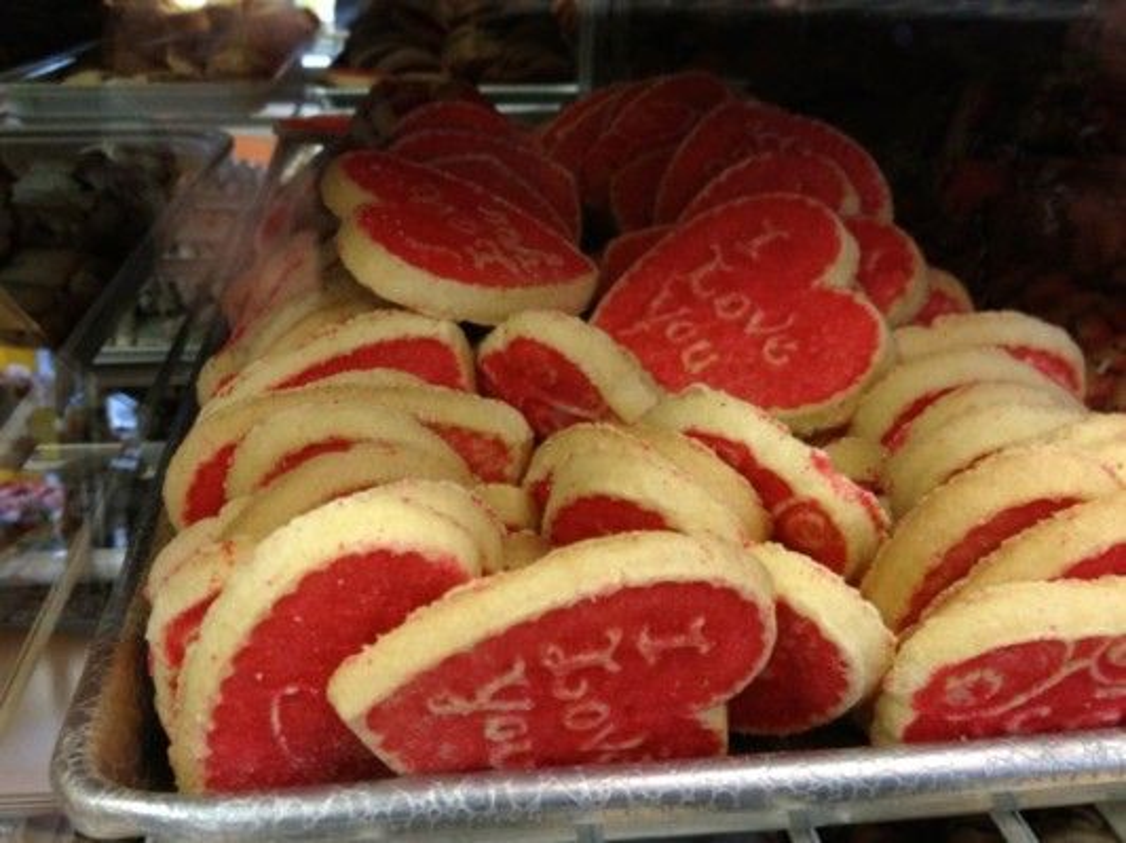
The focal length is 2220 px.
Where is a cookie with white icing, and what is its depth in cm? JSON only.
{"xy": [567, 660], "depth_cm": 44.5}
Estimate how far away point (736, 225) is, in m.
0.636
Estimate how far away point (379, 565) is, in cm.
44.7
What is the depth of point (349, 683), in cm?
44.2
